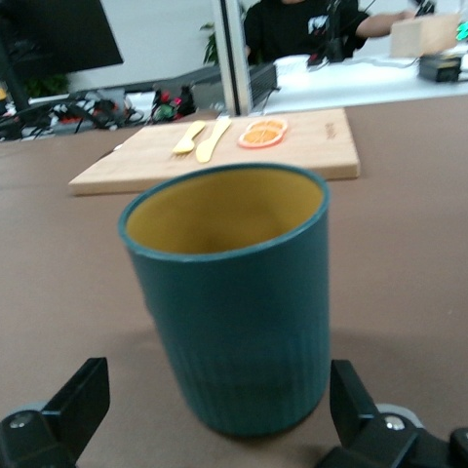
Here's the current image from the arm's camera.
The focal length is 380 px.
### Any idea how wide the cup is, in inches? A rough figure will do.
3

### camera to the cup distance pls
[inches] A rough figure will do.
5

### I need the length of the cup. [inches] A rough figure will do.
5

